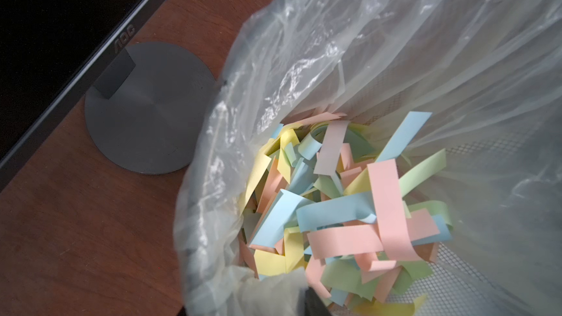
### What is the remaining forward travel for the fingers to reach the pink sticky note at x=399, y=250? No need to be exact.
Approximately 54mm.

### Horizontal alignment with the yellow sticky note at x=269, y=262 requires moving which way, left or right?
Right.

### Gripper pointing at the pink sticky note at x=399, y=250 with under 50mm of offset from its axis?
No.

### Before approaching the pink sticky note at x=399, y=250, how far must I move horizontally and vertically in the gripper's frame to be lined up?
Right 104mm and down 34mm.

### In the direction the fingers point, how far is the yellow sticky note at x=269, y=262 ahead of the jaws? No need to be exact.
Approximately 78mm.

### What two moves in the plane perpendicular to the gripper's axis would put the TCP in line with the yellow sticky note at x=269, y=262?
Right 12mm and down 72mm.

